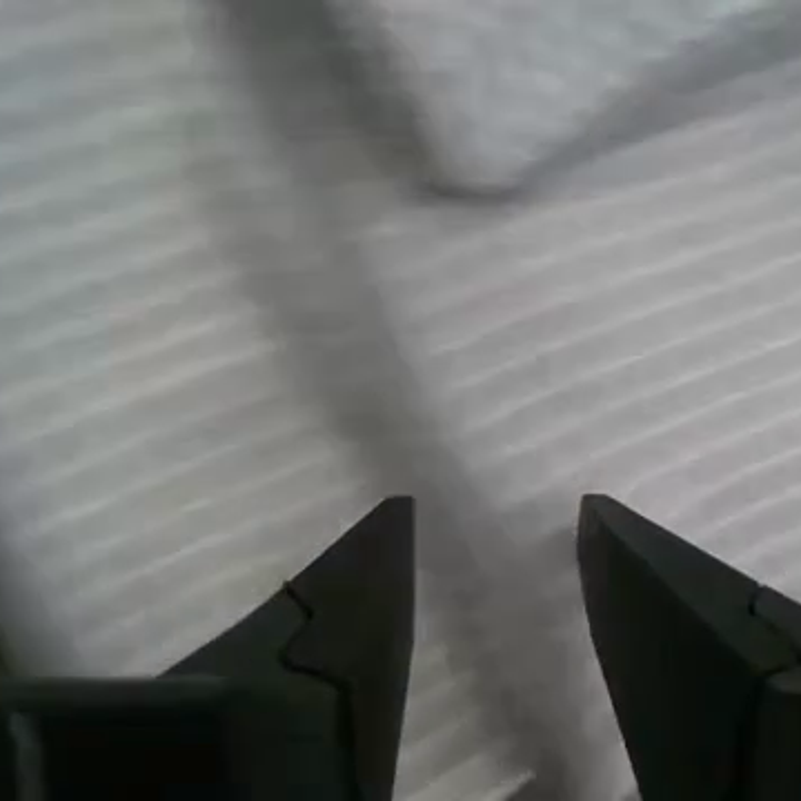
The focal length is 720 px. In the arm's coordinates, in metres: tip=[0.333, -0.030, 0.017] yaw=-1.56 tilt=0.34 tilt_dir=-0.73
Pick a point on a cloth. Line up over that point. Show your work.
Cloth: at (185, 337)
Where the gripper would land: (473, 509)
Error right in the image ≈ -0.047 m
Error up in the image ≈ 0.030 m
Image right, in the arm's axes = (cos(yaw), sin(yaw)) = (cos(-1.56), sin(-1.56)) = (0.011, -1.000)
Image up, in the arm's axes = (-sin(yaw), cos(yaw)) = (1.000, 0.011)
Move = error right × image right + error up × image up = -0.047 × (0.011, -1.000) + 0.030 × (1.000, 0.011) = (0.029, 0.047) m
Goal = tip + move = (0.333, -0.030) + (0.029, 0.047) = (0.362, 0.017) m
Length of the move = √(0.029² + 0.047²) = 0.055 m
Lined up before moving (within 0.02 m)? 0.055 ≥ 0.02, so no
